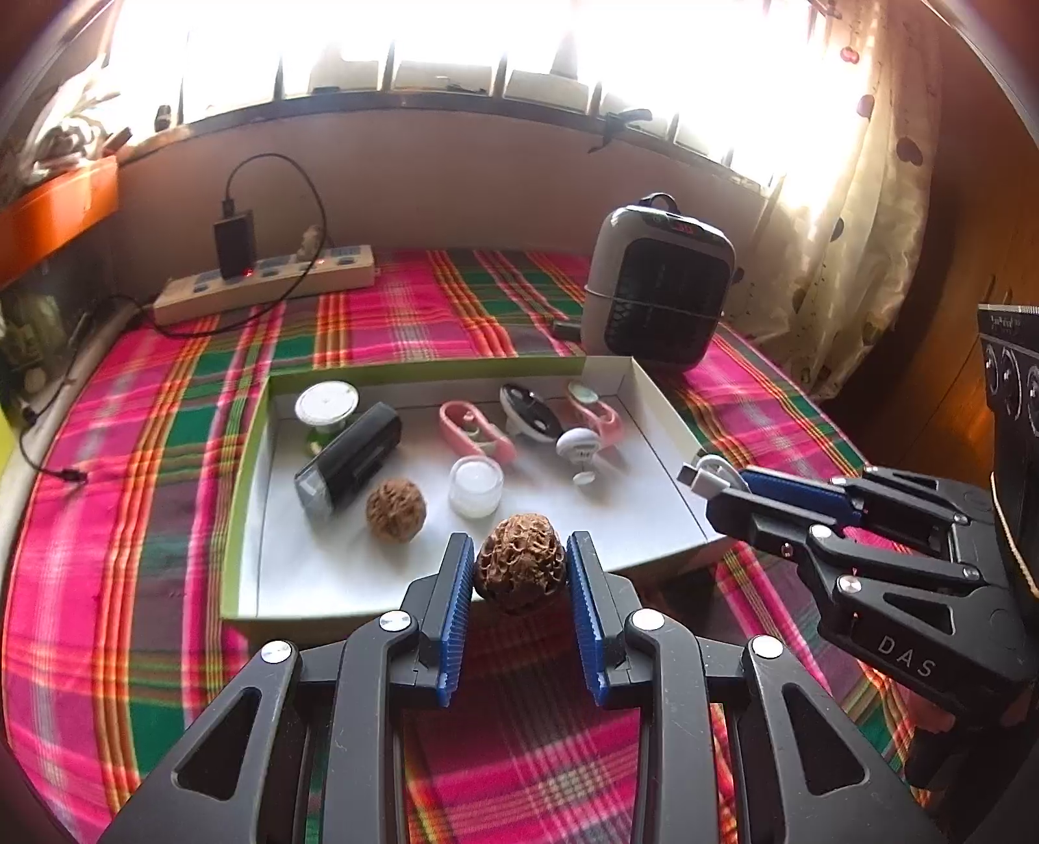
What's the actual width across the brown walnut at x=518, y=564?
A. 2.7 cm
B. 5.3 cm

A

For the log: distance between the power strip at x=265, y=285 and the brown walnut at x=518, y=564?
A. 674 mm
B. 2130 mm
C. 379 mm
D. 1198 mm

C

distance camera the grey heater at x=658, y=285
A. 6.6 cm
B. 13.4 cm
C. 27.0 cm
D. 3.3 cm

C

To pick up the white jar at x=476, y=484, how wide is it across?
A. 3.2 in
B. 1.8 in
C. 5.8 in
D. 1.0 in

D

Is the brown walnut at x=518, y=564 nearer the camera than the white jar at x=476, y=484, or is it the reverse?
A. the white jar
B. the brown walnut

B

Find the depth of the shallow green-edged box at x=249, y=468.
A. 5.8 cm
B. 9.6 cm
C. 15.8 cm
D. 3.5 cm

C

